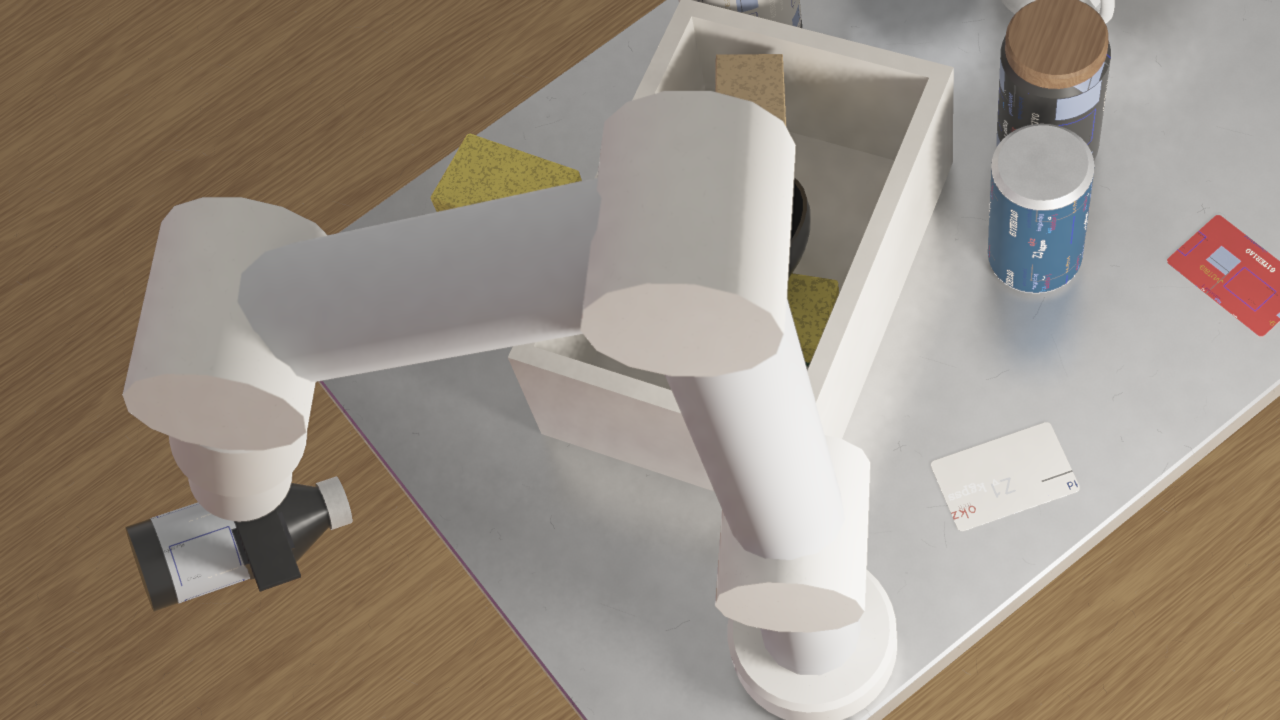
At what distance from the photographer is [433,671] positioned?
2.09 metres

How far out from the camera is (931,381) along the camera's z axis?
52.56 inches

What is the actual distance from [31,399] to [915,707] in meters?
1.11

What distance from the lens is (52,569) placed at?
2213 mm

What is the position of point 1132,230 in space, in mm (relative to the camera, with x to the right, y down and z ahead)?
(348, -92, 1366)

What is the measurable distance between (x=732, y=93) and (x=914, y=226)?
158 millimetres

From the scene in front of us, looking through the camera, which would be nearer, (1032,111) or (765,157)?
(765,157)

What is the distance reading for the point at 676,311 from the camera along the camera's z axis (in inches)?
29.96

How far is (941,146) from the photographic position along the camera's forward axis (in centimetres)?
135.0

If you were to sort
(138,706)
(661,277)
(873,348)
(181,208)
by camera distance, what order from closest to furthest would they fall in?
(661,277), (181,208), (873,348), (138,706)

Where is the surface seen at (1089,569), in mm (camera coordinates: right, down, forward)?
(476, 222, 2043)

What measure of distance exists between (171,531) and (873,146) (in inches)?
23.00

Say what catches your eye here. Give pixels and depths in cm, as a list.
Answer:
- card (1232, 273): 133.9 cm

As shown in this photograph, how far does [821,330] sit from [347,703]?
3.174ft

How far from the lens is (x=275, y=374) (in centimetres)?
84.7

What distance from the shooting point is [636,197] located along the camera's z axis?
2.509ft

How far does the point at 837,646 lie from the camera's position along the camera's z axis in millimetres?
1181

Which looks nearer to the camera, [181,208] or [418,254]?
[418,254]
